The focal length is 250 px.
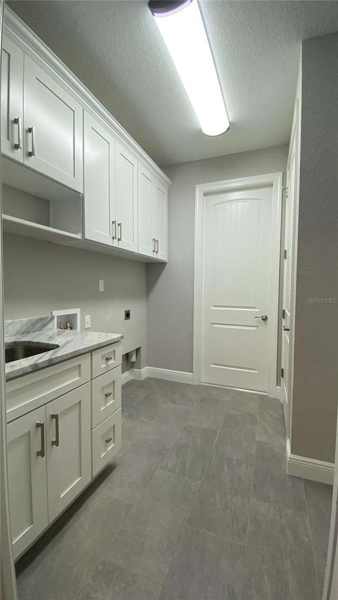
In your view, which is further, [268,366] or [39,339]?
[268,366]

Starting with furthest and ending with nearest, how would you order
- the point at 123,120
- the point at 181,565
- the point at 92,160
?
the point at 123,120 → the point at 92,160 → the point at 181,565

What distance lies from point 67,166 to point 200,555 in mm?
2094

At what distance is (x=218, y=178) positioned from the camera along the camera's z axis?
2809 millimetres

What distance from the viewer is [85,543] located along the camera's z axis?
112 centimetres

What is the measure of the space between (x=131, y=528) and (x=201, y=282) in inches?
88.4

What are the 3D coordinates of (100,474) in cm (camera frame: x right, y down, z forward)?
(-43, 108, 155)

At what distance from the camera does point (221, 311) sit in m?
2.89

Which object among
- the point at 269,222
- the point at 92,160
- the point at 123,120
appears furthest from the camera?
the point at 269,222

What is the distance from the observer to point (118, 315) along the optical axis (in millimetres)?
2623

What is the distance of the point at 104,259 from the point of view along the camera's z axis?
240cm

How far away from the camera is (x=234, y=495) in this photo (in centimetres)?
140

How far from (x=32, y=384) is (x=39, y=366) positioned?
0.08m

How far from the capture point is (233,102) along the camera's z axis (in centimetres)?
198

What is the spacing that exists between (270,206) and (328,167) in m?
1.22

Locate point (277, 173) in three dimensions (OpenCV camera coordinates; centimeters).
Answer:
(111, -131, 257)

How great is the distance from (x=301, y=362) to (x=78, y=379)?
1.31 metres

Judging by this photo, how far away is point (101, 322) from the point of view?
2.38 meters

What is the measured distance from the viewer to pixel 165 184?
115 inches

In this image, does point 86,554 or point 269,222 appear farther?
point 269,222

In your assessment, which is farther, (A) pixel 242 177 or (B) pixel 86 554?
(A) pixel 242 177

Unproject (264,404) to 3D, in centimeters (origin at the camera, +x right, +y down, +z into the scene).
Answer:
(95, 105, 250)

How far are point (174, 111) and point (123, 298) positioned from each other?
1756 mm
